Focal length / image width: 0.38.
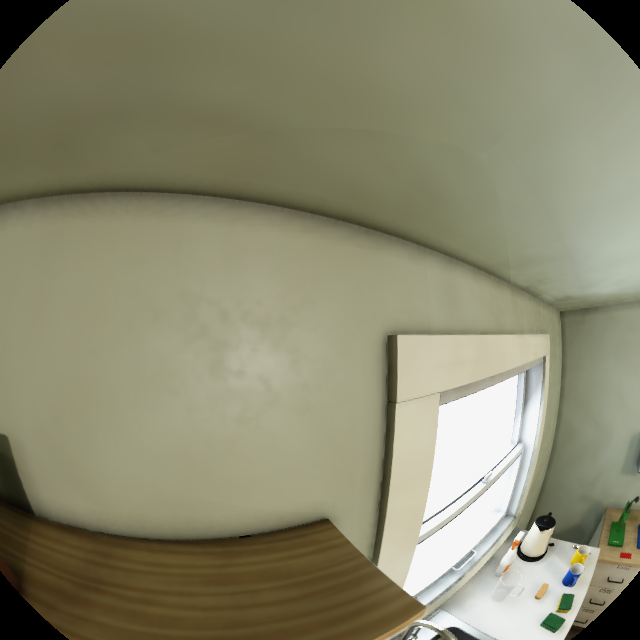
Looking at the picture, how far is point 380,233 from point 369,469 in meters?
0.36

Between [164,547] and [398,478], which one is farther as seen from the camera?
[398,478]

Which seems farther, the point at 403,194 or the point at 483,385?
the point at 483,385

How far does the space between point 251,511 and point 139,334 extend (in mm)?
244

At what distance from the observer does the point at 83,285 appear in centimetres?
17.4

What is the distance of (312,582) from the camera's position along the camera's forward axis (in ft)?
0.48

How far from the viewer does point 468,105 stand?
10.9 cm

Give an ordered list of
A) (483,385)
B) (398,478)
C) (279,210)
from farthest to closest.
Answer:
1. (483,385)
2. (398,478)
3. (279,210)

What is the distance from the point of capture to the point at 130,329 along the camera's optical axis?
0.651ft

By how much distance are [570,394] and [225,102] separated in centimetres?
212.6

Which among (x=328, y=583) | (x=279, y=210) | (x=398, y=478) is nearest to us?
(x=328, y=583)

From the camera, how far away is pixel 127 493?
0.545 ft

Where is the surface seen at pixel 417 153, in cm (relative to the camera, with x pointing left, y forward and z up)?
(-9.1, 17.9, 15.5)

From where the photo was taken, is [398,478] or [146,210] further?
[398,478]

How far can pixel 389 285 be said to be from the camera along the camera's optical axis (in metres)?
0.35

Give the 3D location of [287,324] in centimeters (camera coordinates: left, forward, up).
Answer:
(3.7, 27.7, -0.5)

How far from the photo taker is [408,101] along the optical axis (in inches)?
4.76

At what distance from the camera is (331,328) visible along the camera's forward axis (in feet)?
0.99

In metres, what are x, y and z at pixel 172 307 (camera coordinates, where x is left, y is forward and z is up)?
(0.152, 0.221, 0.013)

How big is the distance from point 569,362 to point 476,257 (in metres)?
1.59

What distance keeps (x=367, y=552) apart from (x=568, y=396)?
1805 millimetres

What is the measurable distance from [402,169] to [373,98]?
94 millimetres

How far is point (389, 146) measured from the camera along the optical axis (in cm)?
17.5
